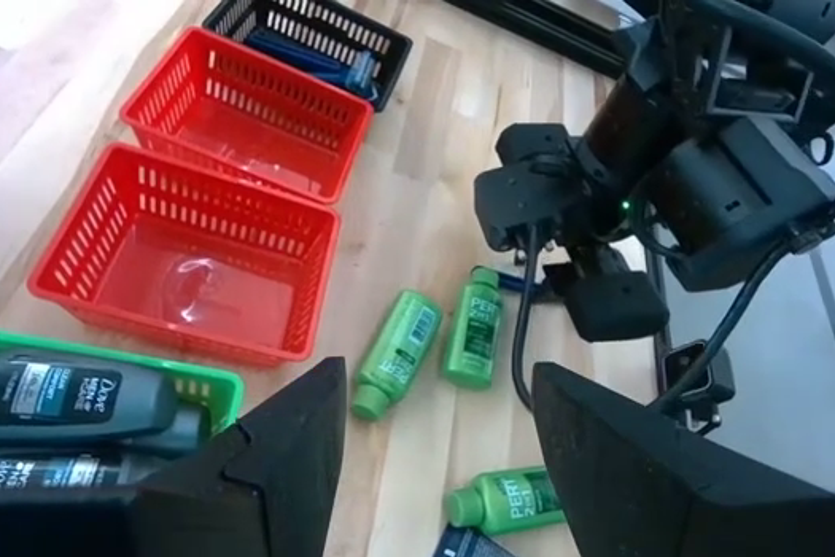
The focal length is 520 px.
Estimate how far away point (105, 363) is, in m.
0.25
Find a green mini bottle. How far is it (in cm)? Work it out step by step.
Position in the image: (469, 358)
Endpoints: (454, 325), (497, 331)
Size in the image = sqrt((497 - 454)^2 + (331 - 325)^2) = 43 px
True size ≈ 3.3 cm
Depth = focal length * true size / size in the image = 520 * 3.3 / 43 = 39.9 cm
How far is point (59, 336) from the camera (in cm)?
31.0
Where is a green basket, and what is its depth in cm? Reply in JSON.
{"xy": [210, 387], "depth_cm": 27.7}
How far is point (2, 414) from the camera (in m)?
0.22
